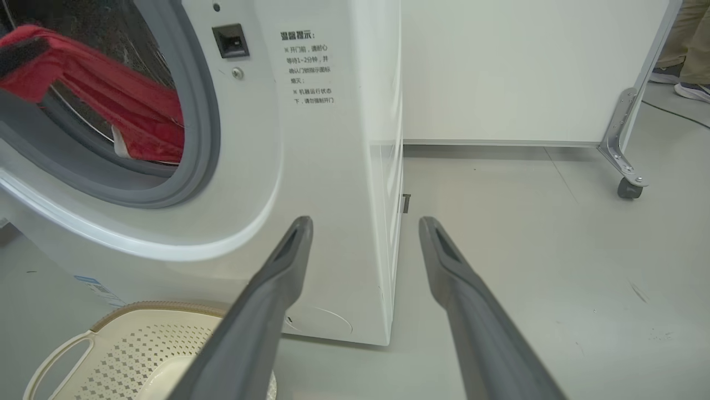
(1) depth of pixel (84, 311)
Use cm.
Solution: around 54.7cm
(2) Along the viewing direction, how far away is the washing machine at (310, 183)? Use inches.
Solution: around 8.8in
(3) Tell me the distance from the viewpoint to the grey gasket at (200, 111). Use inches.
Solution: around 8.4in
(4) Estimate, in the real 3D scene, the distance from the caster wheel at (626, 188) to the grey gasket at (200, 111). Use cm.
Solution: around 86.9cm
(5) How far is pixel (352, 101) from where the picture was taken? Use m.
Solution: around 0.174m
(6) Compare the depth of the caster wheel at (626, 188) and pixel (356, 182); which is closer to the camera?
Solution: pixel (356, 182)
